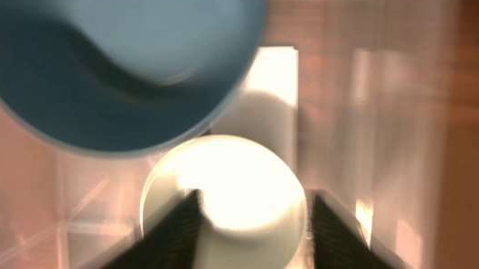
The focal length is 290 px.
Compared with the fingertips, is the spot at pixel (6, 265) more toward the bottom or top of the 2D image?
Bottom.
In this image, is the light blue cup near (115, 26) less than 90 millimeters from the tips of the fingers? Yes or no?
No.
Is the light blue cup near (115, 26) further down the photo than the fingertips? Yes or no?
No.
